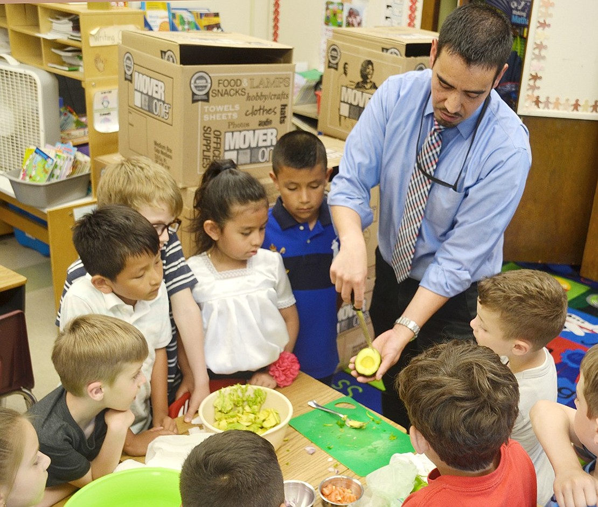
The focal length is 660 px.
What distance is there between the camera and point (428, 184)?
6.79 ft

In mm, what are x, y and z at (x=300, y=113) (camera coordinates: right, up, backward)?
(14, 1037, -4910)

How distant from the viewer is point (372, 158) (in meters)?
2.17

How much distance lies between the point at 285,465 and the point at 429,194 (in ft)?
3.11

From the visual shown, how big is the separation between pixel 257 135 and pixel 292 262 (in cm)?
66

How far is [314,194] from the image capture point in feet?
7.66

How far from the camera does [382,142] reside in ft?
7.14

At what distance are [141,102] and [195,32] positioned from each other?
38cm

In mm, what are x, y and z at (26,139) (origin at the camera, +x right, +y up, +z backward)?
(-1644, 685, -3994)

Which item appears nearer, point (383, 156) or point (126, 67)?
point (383, 156)

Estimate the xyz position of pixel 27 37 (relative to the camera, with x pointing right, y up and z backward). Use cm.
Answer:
(-174, 138, -424)

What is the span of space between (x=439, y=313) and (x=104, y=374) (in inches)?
45.4

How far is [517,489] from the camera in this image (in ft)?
4.22

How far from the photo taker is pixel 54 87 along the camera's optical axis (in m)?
3.88

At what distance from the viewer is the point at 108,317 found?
62.6 inches

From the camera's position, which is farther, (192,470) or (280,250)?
(280,250)

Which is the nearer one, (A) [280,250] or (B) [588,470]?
(B) [588,470]

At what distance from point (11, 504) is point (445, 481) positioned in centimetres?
83

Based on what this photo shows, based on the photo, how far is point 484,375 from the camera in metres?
1.24

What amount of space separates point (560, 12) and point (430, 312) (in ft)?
10.00

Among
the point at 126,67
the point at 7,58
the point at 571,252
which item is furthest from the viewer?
the point at 571,252

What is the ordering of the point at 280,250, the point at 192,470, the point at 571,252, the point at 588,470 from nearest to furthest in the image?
the point at 192,470 < the point at 588,470 < the point at 280,250 < the point at 571,252

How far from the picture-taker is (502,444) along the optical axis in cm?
128
